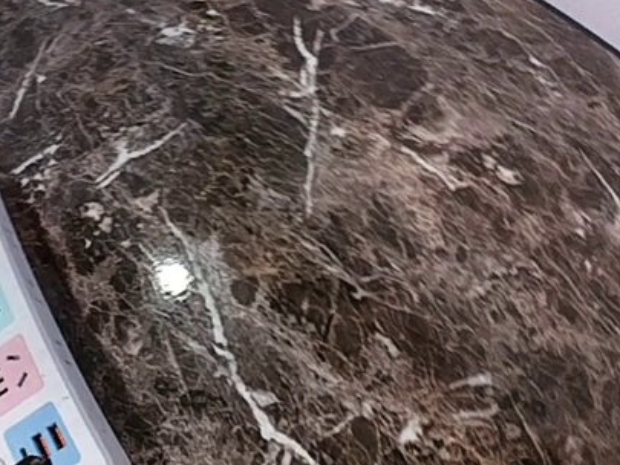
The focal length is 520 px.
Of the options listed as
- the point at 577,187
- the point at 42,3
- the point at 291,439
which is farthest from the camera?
the point at 42,3

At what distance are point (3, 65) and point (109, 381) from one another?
0.959 ft

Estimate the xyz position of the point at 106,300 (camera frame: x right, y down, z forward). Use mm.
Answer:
(-114, 39, 279)

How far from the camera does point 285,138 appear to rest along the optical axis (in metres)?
0.325

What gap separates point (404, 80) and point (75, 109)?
234 mm

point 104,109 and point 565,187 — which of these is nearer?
point 565,187

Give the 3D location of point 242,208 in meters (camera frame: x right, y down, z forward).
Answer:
(-0.039, -0.014, 0.303)

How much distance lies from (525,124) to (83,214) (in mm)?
292

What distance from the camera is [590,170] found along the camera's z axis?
12.17 inches

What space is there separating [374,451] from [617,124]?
27.6 centimetres

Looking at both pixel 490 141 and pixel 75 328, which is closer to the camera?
pixel 75 328

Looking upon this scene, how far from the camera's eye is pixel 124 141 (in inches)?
12.96

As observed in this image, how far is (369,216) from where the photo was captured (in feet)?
0.979

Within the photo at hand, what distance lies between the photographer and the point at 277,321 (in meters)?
0.272

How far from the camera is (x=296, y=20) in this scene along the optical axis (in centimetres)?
37.6

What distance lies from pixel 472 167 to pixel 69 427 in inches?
10.51

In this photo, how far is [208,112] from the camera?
337 millimetres

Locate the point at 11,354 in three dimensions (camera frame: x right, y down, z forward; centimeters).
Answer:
(-15.2, 6.3, 23.4)

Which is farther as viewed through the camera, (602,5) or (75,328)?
(602,5)

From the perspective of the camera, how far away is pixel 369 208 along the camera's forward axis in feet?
0.988

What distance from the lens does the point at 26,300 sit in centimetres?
24.8

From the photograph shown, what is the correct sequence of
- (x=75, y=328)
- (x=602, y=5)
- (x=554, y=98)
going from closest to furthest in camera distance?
(x=75, y=328) < (x=554, y=98) < (x=602, y=5)

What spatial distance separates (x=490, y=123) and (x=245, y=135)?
160 millimetres
